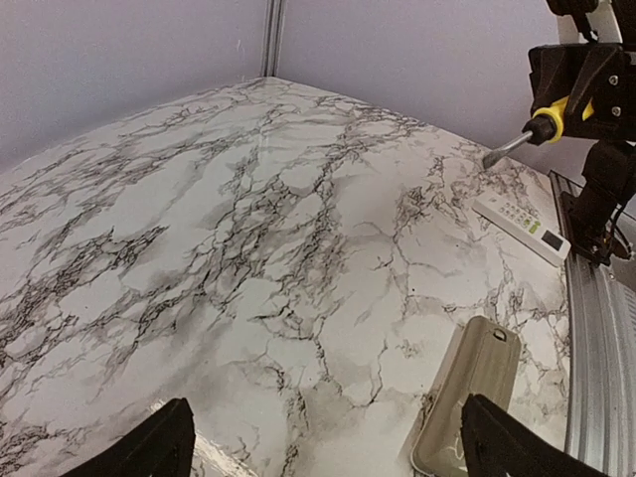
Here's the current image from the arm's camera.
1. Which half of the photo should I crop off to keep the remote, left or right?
left
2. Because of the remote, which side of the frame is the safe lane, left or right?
left
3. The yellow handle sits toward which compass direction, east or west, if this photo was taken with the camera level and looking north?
east
